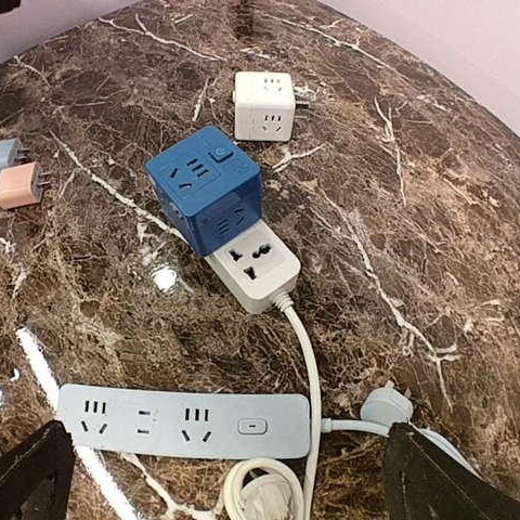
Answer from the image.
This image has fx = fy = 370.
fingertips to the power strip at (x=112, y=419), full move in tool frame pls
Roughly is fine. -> Left: 3 inches, down: 4 inches, forward: 4 inches.
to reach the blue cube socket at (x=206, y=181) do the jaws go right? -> No.
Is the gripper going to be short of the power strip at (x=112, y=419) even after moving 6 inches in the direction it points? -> No.
